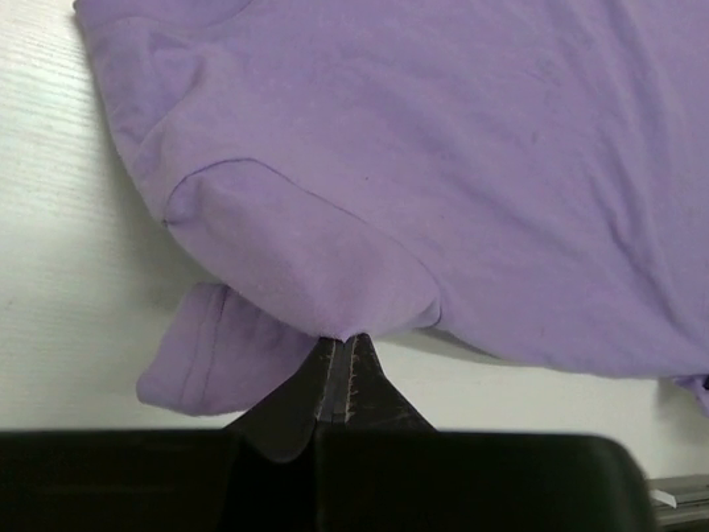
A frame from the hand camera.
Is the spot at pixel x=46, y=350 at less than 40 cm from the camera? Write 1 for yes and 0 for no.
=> 1
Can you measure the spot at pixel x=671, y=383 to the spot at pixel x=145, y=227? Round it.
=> 55 cm
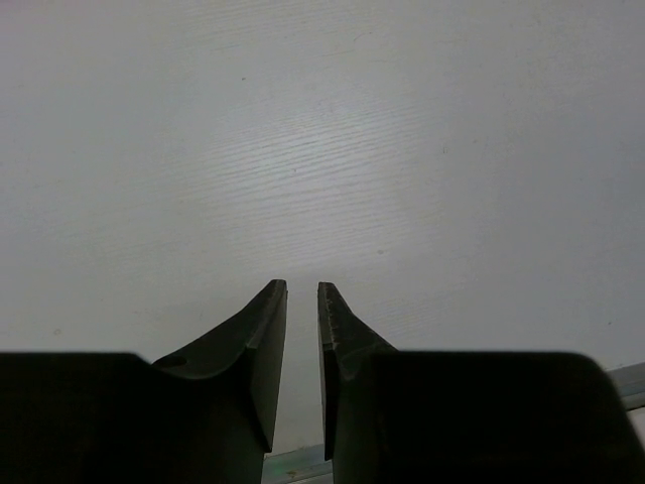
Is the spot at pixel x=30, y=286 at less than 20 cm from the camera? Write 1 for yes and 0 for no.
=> 0
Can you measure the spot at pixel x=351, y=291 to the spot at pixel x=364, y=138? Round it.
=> 12 cm
